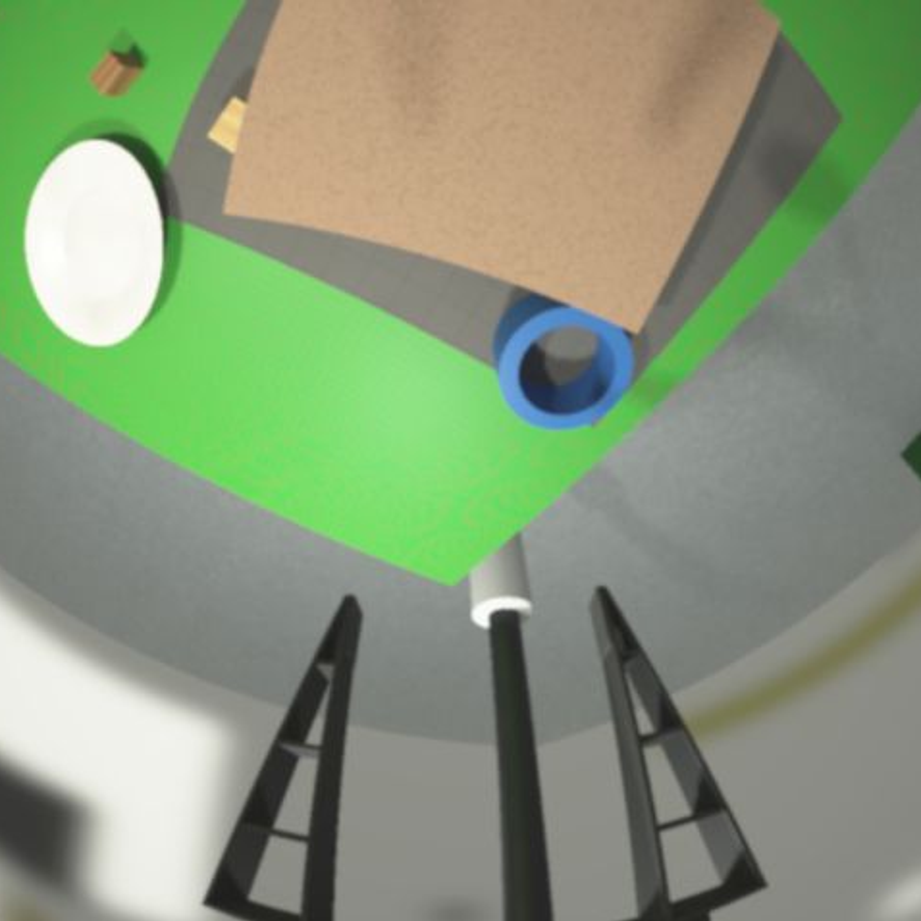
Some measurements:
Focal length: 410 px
- Please report the left/right offset of the box located at (503, 131) from the gripper. Report lengths in cm. Answer in JSON. Use signs: + is left.
- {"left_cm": -1.8}
- Which way should I jog the tool to line it up with the plate located at (95, 243), left or right? Answer in JSON.
- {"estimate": "left"}
- If we only count the gripper's forward direction, how far is the box located at (503, 131) from the fingertips (cm)? Answer in JSON.
- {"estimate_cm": 15.0}
- How far forward is the plate located at (95, 243), measured from the fingertips along where the gripper points (cm)? Answer in JSON.
- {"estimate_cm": 22.6}
- does the roll of tape located at (569, 395) fall within 17 centimetres of gripper tips
Answer in JSON.
- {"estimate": false}
- For this image, determine the depth of point (459, 567). Report lengths in cm. Answer in JSON.
- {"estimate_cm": 51.9}
- you're the gripper. is point (237, 474) less than 50 centimetres from your fingertips? Answer in JSON.
- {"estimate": true}
- In order to align with point (567, 185), should the arm translate left or right? Answer in JSON.
- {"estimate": "right"}
